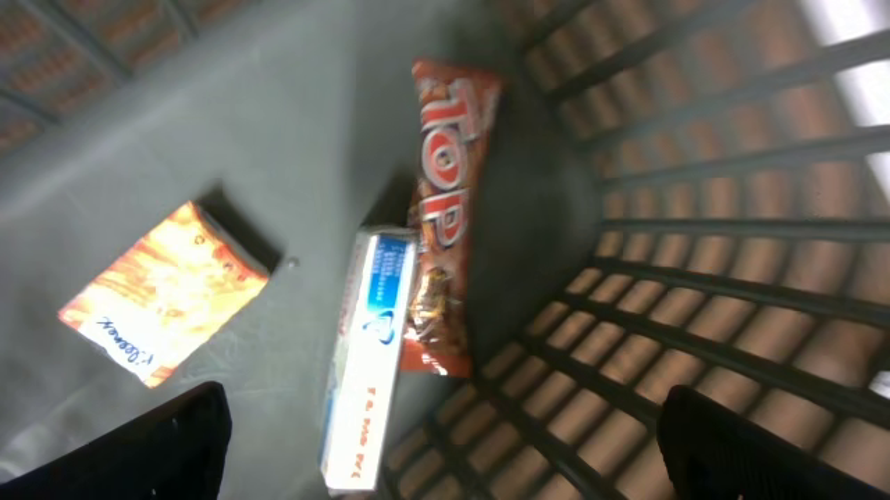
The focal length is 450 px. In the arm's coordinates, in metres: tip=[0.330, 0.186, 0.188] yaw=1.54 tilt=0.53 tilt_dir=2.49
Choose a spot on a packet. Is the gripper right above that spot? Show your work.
Packet: at (459, 90)
Spot straight below the gripper: (361, 314)
Gap right in the picture ≈ 0.058 m
Gap up in the picture ≈ 0.120 m
Picture right, in the arm's axes = (cos(yaw), sin(yaw)) = (cos(1.54), sin(1.54)) = (0.031, 1.000)
Picture up, in the arm's axes = (-sin(yaw), cos(yaw)) = (-1.000, 0.031)
Move = gap right × picture right + gap up × picture up = 0.058 × (0.031, 1.000) + 0.120 × (-1.000, 0.031) = (-0.118, 0.062) m
New position = tip + move = (0.330, 0.186) + (-0.118, 0.062) = (0.212, 0.248) m
Length of the move = √((-0.118)² + 0.062²) = 0.133 m
Lined up (within 0.02 m)? 0.133 ≥ 0.02, so no
